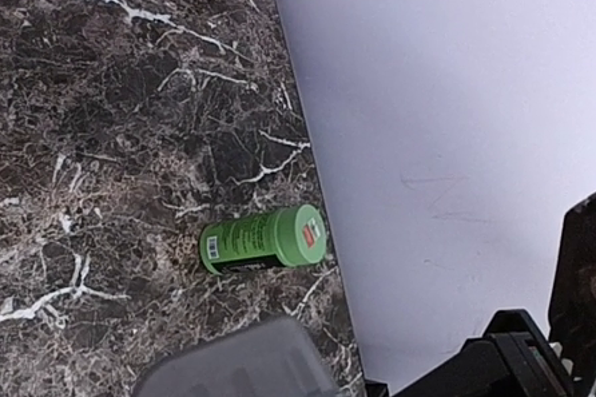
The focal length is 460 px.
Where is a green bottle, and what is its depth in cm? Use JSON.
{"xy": [286, 237], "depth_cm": 36.3}
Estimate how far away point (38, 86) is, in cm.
27.8
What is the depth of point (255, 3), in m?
0.540
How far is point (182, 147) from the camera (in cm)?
40.6
